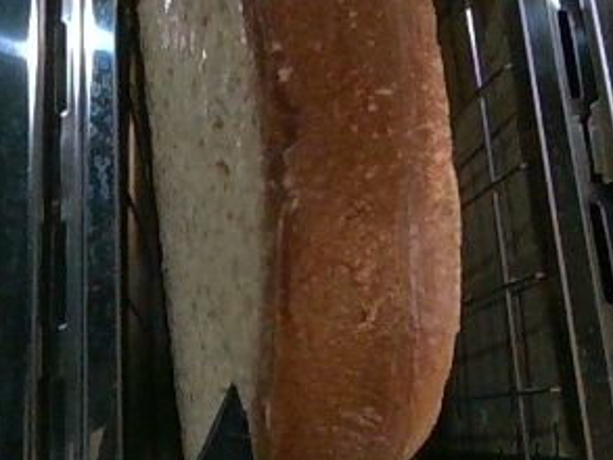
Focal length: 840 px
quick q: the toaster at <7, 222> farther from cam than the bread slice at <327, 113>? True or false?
true
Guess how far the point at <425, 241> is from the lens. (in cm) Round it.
8 centimeters
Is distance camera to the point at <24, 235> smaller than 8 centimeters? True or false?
false
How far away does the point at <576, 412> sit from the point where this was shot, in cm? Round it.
18 centimeters
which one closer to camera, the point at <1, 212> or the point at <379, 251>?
the point at <379, 251>
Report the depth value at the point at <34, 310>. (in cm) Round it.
16 centimeters
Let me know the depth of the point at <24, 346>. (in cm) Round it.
16 centimeters
